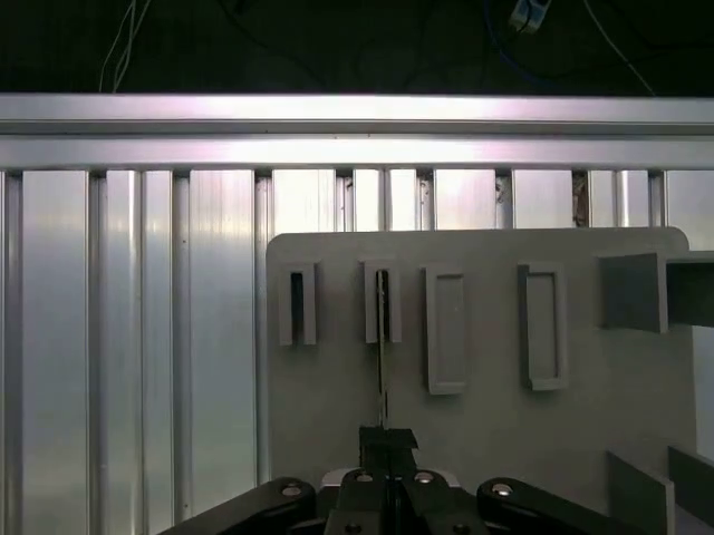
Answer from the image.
Query: If the camera had to face the grey holder plate at pixel [511, 385] squarely, which way would it rotate, left or right? Return JSON.
Result: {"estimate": "right"}
Query: From the point of view of a person staring straight into this camera, is the grey holder plate at pixel [511, 385] toward their right or left? Return JSON.
Result: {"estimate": "left"}
